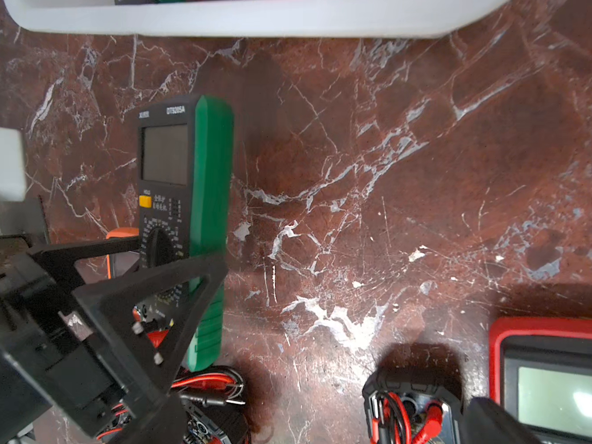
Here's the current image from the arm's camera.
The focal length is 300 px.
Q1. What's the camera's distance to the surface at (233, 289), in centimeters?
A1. 29.8 centimeters

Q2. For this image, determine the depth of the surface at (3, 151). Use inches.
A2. 5.7 inches

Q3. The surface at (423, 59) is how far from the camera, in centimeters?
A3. 19.7 centimeters

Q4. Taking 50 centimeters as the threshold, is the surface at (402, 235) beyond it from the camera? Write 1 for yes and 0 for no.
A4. 0

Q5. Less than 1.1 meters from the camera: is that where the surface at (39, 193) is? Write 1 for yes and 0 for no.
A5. 1

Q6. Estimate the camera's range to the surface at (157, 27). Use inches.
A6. 6.5 inches

